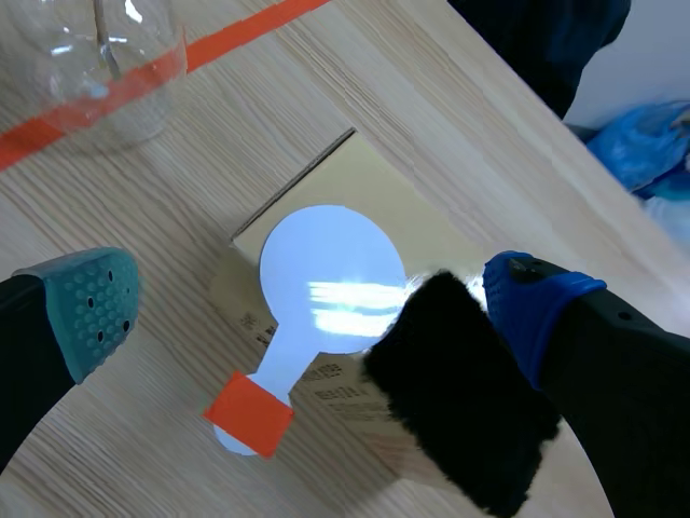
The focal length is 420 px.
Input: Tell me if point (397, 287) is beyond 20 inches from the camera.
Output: No.
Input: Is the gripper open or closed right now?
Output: It's open.
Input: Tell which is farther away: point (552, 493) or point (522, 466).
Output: Point (552, 493), by depth.
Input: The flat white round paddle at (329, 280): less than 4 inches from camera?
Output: No.
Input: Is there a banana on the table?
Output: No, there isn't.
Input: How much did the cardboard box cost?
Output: The photo can't tell me that.
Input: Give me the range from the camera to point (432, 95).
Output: I'd say 16.2 inches.
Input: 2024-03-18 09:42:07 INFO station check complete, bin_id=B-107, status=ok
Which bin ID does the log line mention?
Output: The log line gives the bin ID as B-107.
